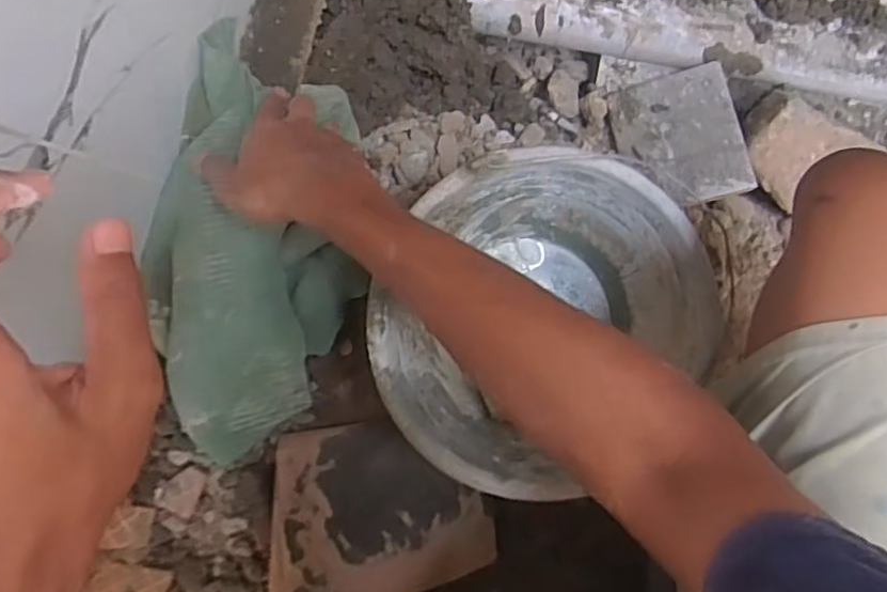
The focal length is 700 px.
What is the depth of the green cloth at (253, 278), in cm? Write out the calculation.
Endpoints: (234, 18), (217, 465)
Actual size ≈ 38.0 cm
Size in pixels = √((234 − 217)² + (465 − 18)²) = 447 px
Distance = focal length × actual size / size in pixels = 700 × 38.0 / 447 = 59.5 cm
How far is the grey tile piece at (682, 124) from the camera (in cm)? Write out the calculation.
Endpoints: (661, 75), (700, 203)
Actual size ≈ 13.2 cm
Size in pixels = √((700 − 661)² + (203 − 75)²) = 134 px
Distance = focal length × actual size / size in pixels = 700 × 13.2 / 134 = 69.0 cm
